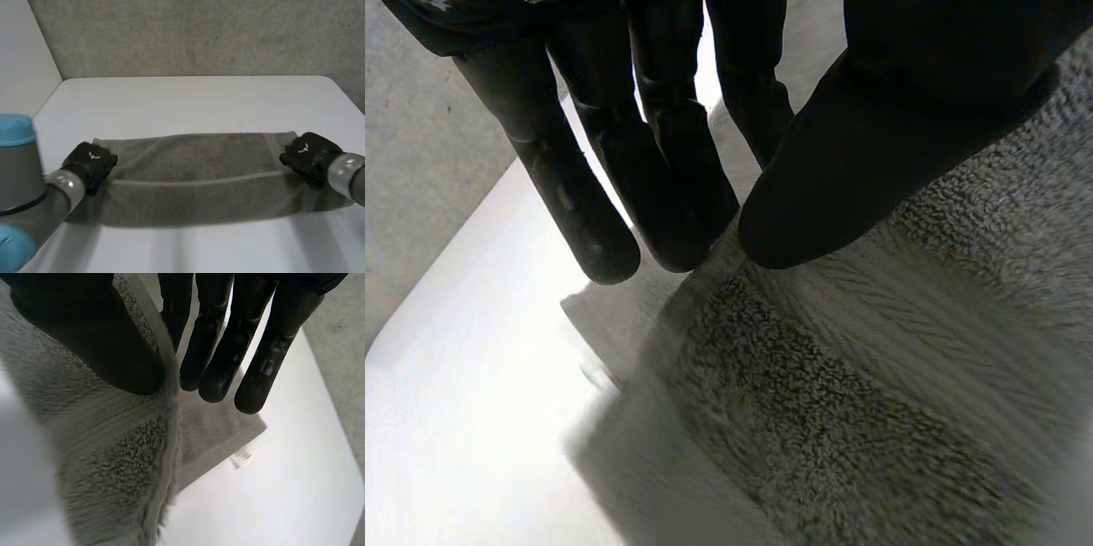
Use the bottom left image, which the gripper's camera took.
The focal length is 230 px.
1. Give me the depth of point (324, 328).
(a) 1976 mm (b) 593 mm (c) 1082 mm (d) 3609 mm
b
2. How much distance separates the camera from point (363, 329)?
(a) 537 mm (b) 1030 mm
a
3. please estimate depth for point (315, 326)
(a) 925 mm (b) 607 mm
b
4. How far back from the lens is point (325, 361)?
(a) 610 mm (b) 381 mm
a
5. distance from camera to point (330, 407)?
(a) 610 mm (b) 1469 mm (c) 947 mm (d) 2279 mm
a
6. depth from camera for point (353, 314)
(a) 284 mm (b) 1992 mm (c) 1041 mm (d) 543 mm
d
7. Determine the distance from point (349, 449) to point (353, 314).
(a) 686 mm (b) 352 mm
b
